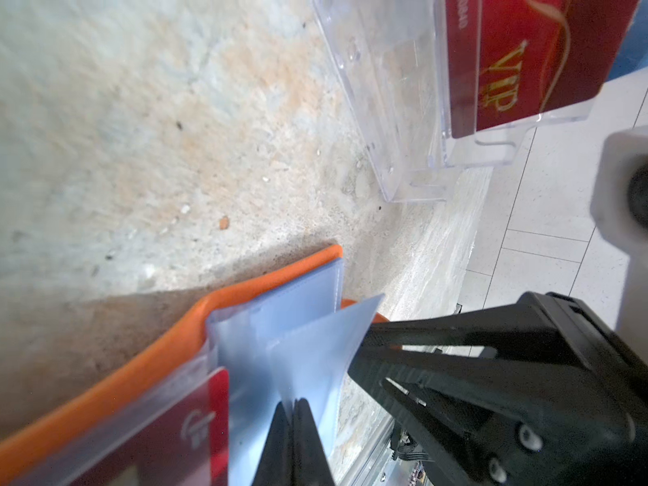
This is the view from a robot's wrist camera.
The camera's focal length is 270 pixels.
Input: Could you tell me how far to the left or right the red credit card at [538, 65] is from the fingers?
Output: 3.9 in to the right.
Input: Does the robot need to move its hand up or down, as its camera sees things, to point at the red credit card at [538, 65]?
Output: Up.
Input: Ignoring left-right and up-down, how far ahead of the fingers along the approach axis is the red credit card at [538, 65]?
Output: 2.6 in.
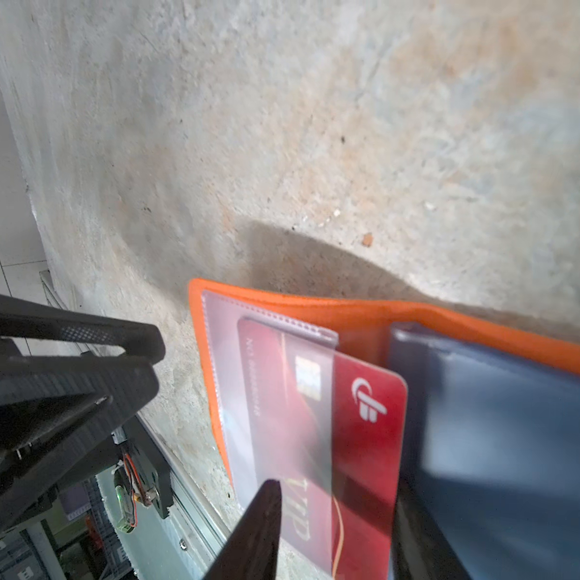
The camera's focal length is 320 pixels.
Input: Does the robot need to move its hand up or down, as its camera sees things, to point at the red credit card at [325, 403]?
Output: Up.
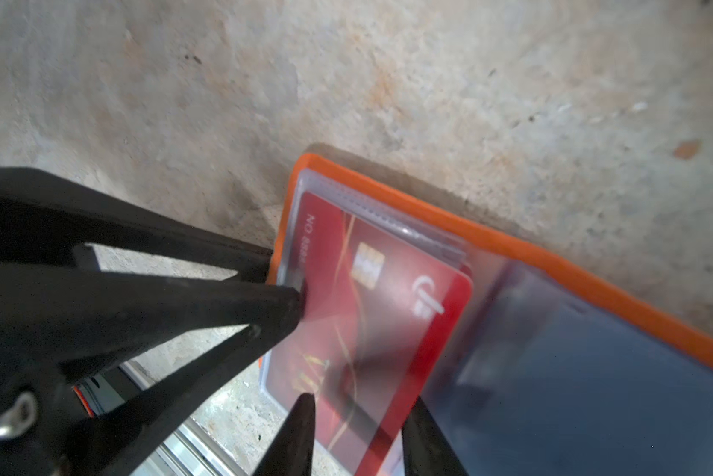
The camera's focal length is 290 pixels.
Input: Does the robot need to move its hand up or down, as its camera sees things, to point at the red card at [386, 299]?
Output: Up.
